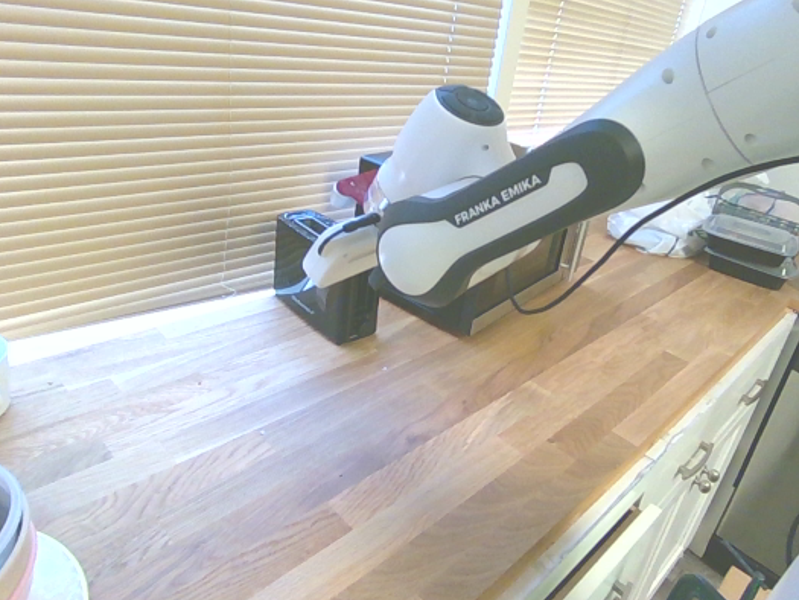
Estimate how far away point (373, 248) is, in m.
0.696
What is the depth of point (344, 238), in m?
0.645
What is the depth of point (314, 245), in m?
0.657
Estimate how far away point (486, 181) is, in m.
0.468
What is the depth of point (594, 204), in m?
0.428
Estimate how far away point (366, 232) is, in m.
0.663
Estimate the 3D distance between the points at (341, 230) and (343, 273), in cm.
7.7
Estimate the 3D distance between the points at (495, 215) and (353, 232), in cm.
22.9
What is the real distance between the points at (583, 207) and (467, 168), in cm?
17.9
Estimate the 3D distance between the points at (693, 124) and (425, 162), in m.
0.261
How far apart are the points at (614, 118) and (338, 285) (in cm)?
42.4
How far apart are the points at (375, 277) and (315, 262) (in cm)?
17.8
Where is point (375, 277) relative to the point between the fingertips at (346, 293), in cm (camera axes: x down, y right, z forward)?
-2.0, 3.7, 1.3
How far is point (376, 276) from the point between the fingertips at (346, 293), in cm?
4.7
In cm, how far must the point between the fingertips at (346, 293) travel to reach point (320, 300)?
5.2
